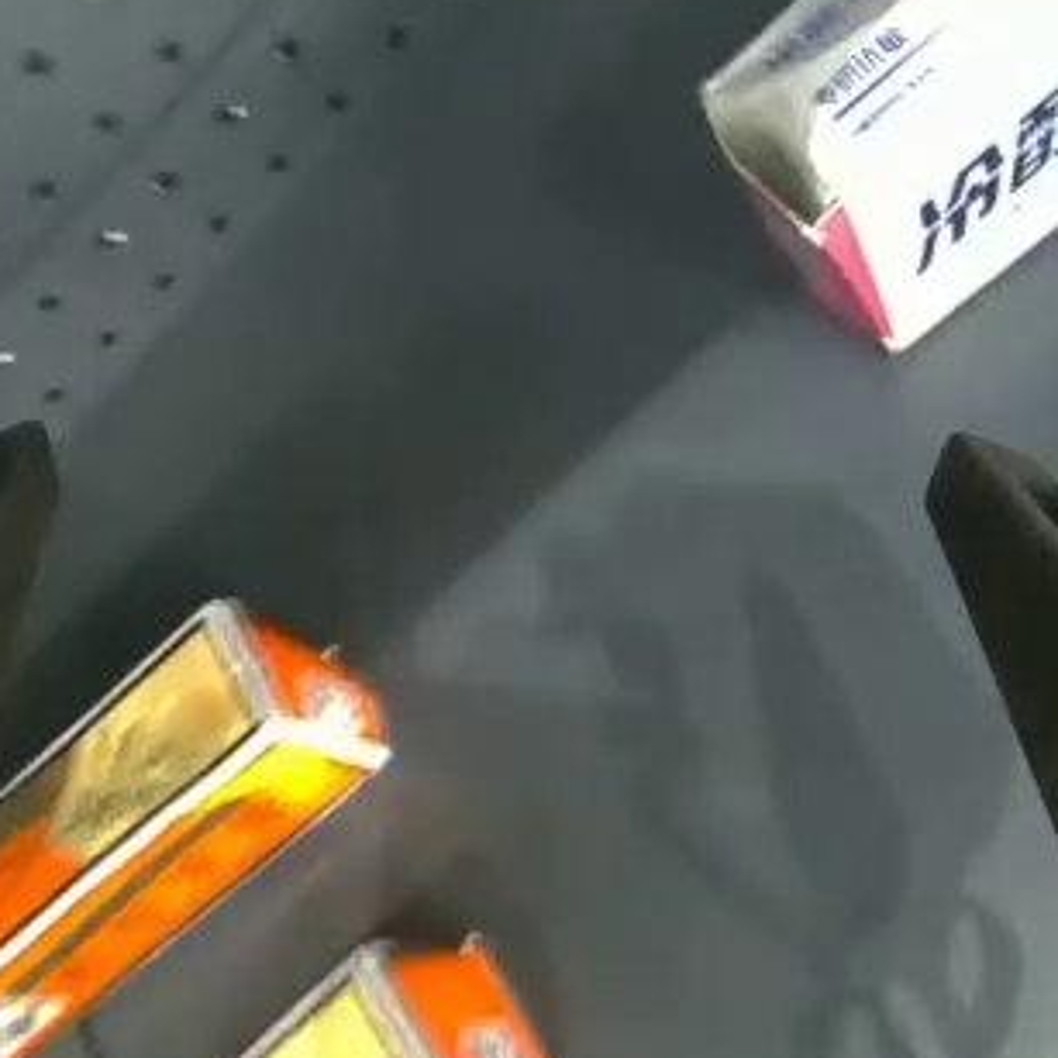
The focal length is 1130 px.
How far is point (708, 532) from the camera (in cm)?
25.2
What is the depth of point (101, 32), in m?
0.278
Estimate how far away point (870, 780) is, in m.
0.216
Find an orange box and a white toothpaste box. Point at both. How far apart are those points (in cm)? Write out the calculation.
Orange box: at (232, 742), depth ≈ 24.1 cm
White toothpaste box: at (1028, 29), depth ≈ 18.6 cm
Gap across the image ≈ 19.1 cm
Depth gap = 24.1 - 18.6 = 5.5 cm
Straight-line distance = √(gap across the image² + depth gap²) = √(19.1² + 5.5²) = 19.9 cm
